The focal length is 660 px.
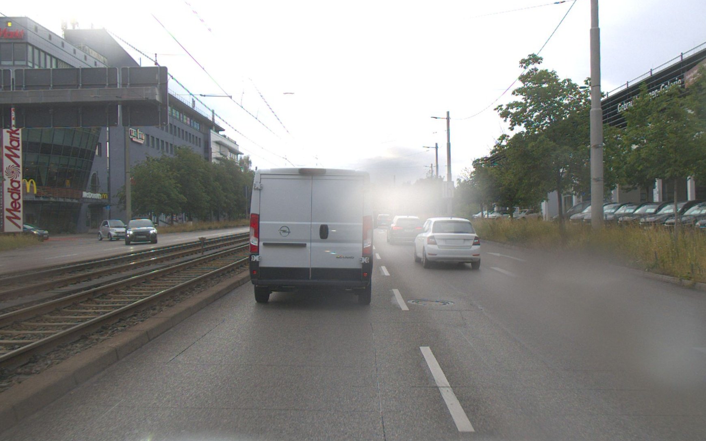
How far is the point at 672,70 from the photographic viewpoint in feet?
185

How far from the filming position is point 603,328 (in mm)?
9338

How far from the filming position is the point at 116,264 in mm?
21230

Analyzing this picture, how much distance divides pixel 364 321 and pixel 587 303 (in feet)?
15.1

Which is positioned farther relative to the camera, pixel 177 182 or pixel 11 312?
pixel 177 182

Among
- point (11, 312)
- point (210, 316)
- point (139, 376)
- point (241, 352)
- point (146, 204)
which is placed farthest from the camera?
point (146, 204)

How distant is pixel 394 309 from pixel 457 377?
4434 mm

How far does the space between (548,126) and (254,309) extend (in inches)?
828

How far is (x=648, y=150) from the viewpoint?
18.2m

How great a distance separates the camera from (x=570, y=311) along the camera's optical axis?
10.9 m

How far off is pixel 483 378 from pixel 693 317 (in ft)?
18.6

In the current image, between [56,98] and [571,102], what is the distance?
77.0 ft

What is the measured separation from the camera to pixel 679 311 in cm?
1087

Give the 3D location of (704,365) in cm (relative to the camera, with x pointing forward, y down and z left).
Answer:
(701, 148, -376)

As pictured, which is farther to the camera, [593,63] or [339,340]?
[593,63]

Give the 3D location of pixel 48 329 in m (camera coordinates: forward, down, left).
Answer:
(9.20, 1.45, 4.24)

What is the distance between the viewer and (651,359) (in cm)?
726

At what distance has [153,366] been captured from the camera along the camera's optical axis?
6.64 m

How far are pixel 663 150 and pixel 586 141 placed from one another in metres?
9.25

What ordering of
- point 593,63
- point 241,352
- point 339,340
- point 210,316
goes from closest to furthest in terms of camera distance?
1. point 241,352
2. point 339,340
3. point 210,316
4. point 593,63

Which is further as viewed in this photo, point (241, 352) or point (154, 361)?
point (241, 352)

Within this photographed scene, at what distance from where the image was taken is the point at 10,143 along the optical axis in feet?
146

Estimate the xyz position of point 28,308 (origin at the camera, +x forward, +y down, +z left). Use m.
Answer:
(10.95, 1.39, 5.38)
